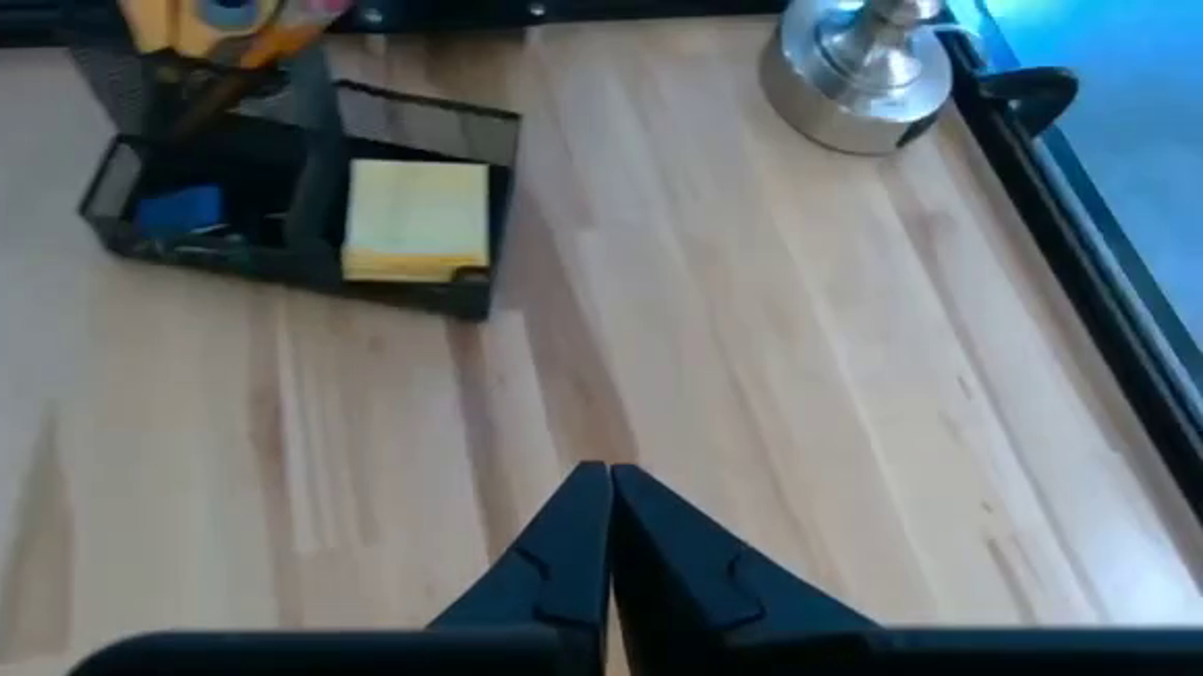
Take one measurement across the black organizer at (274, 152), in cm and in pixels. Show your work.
Real span ≈ 20.5 cm
Edge pixels: (119, 130), (509, 201)
Span in the image = √((509 - 119)² + (201 - 130)²) = 396 px
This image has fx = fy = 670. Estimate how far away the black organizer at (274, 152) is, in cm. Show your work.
Distance = focal length · real span / span in the image = 670 · 20.5 / 396 = 34.7 cm
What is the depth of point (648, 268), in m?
0.402
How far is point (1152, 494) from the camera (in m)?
0.393
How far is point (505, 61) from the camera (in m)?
0.449
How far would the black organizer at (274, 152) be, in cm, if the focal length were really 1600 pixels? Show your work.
Distance = focal length · real span / span in the image = 1600 · 20.5 / 396 = 82.8 cm
